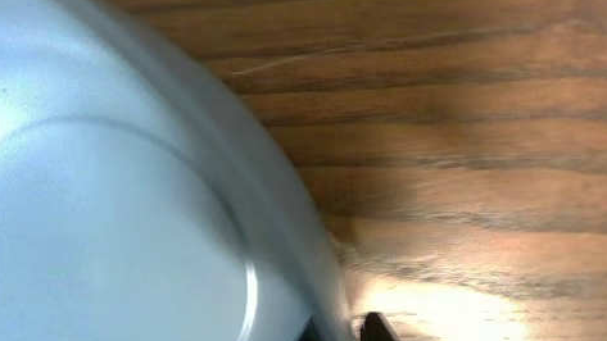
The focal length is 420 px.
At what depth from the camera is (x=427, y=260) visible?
0.108m

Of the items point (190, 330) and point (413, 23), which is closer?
point (413, 23)

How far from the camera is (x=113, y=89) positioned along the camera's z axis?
11.0 centimetres

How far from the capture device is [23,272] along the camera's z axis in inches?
4.85

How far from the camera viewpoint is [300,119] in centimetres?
10.7

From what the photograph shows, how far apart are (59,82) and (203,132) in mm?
38

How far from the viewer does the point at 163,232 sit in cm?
11.4

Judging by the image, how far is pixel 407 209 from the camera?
106 millimetres

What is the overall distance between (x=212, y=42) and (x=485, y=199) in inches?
3.11

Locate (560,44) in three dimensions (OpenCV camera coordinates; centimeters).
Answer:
(5.8, -2.9, 9.1)

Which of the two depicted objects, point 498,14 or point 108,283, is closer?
point 498,14

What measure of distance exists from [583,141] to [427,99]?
38mm

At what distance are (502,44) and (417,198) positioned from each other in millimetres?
41

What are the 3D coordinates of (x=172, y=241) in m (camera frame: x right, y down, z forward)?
(-0.035, 0.019, 0.114)

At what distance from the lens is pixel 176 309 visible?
0.117 meters

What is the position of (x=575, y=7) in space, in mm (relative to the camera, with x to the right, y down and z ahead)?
(61, -37, 89)

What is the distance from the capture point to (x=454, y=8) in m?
0.094

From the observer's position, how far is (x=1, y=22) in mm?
112

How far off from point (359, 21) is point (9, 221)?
109 millimetres

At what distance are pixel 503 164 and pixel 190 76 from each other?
0.268 feet
